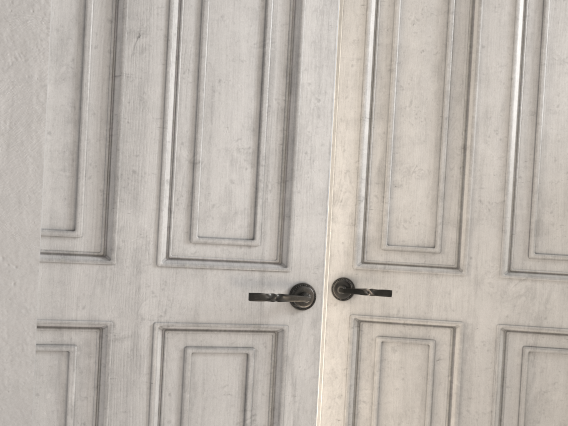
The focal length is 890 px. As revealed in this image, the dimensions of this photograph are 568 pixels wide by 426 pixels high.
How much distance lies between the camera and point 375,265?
2.98 meters

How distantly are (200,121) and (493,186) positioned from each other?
40.0 inches

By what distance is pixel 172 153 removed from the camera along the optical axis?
251 cm

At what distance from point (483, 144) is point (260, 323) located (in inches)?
38.7

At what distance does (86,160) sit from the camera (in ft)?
8.07

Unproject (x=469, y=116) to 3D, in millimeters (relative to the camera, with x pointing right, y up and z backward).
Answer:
(618, 322, -2936)

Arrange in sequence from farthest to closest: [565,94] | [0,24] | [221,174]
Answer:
[565,94] → [221,174] → [0,24]

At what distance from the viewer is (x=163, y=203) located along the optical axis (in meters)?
2.48

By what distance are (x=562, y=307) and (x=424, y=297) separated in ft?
1.49

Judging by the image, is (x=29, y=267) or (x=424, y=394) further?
(x=424, y=394)

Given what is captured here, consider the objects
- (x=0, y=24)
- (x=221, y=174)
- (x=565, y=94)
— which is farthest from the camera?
(x=565, y=94)

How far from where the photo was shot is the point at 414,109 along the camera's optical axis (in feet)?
9.77

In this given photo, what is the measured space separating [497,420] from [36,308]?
1518mm

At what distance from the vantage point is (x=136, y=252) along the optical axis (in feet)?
8.09

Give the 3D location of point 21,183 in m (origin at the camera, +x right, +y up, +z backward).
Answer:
(-0.68, 0.08, -2.38)

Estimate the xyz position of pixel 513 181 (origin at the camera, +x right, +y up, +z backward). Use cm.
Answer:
(76, 11, -291)

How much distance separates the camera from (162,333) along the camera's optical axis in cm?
250

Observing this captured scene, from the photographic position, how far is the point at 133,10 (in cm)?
247

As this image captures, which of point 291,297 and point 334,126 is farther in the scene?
point 334,126

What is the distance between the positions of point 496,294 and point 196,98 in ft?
3.85

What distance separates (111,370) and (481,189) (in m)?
1.32

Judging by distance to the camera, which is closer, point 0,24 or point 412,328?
point 0,24

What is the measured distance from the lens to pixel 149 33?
248 cm
